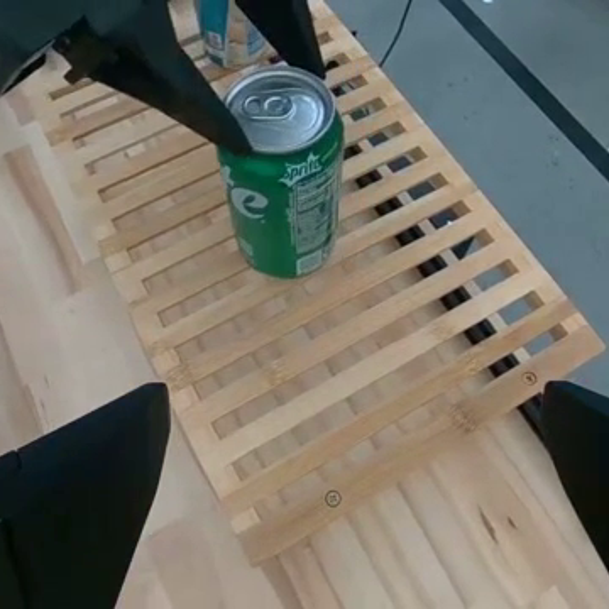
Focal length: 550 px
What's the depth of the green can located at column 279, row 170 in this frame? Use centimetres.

26.3 cm

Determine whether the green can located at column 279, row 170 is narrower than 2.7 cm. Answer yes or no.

no

